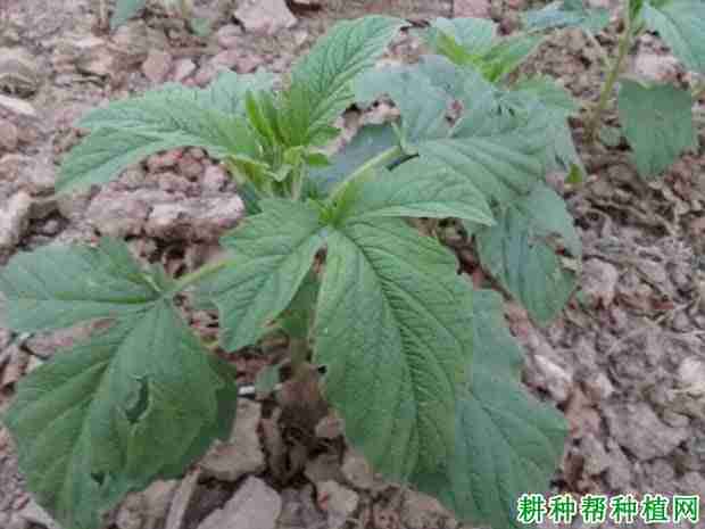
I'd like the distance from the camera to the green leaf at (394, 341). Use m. 0.303 m
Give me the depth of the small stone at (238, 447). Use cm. 38.0 cm
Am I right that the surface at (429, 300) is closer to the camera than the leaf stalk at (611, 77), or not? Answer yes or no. Yes
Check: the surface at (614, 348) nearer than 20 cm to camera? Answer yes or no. No
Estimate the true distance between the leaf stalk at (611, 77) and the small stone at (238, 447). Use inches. 9.8 in
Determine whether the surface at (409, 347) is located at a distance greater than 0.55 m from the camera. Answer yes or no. No
